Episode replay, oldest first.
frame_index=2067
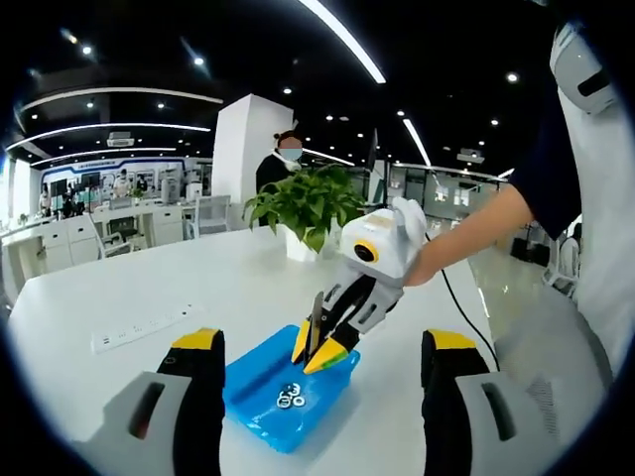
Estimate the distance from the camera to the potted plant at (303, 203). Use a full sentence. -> The scene depth at the potted plant at (303, 203) is 63.0 cm.
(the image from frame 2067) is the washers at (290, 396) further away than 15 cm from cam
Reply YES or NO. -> YES.
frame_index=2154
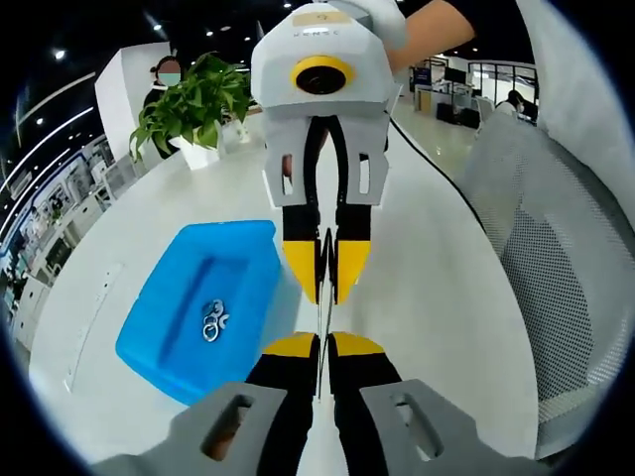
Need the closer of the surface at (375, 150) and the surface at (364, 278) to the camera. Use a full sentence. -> Comparing the surface at (375, 150) and the surface at (364, 278), the smaller distance from the camera belongs to the surface at (375, 150).
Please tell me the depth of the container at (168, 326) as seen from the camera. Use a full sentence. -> The camera sees the container at (168, 326) at a depth of 15.8 cm.
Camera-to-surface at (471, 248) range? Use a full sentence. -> Measured from the camera, the surface at (471, 248) is 19.7 cm away.
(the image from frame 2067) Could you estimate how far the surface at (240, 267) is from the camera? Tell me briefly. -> The surface at (240, 267) is at a depth of 63.6 cm.
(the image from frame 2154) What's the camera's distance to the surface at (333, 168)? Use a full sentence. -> Measured from the camera, the surface at (333, 168) is 38.2 cm away.
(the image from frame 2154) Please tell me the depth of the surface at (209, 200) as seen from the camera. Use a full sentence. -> Along the camera's viewing axis, the surface at (209, 200) is 35.7 cm out.
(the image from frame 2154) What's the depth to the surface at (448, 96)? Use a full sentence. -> From the look of it, the surface at (448, 96) is 348.0 cm from the camera.
